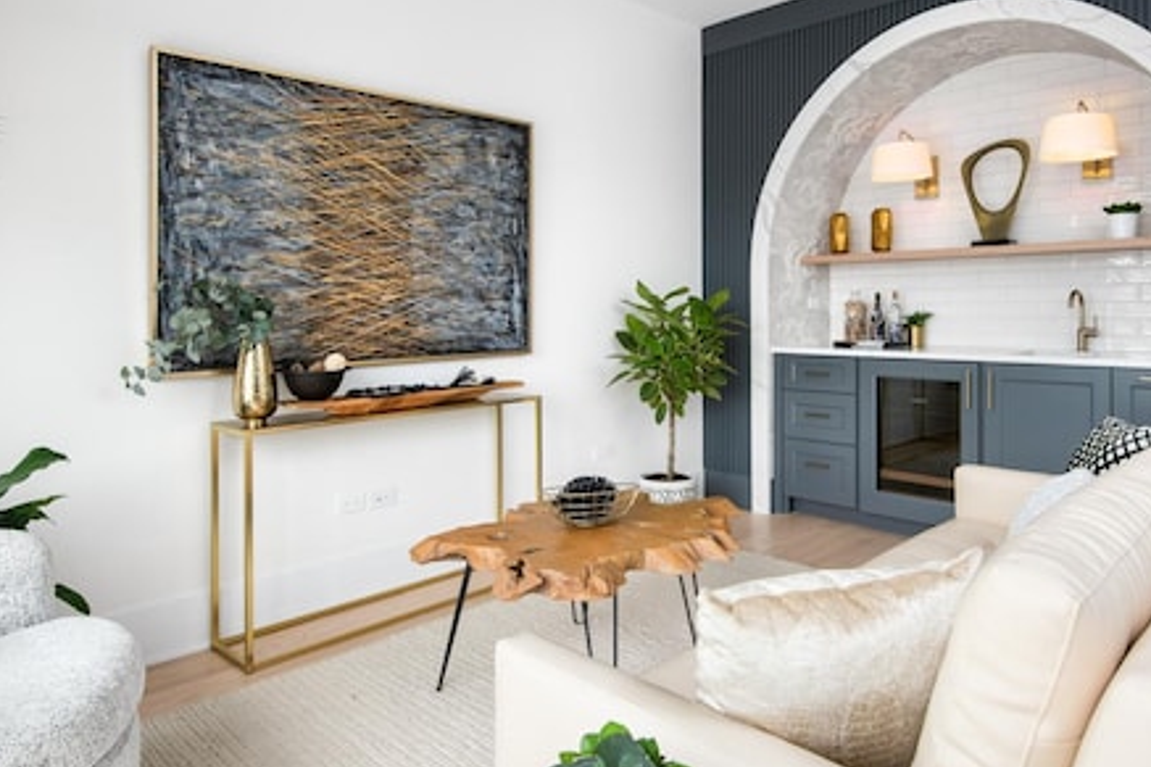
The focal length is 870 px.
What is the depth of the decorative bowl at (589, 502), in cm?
249.4
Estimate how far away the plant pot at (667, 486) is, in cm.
453.1
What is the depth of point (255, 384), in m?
2.797
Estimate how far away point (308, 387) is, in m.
3.041
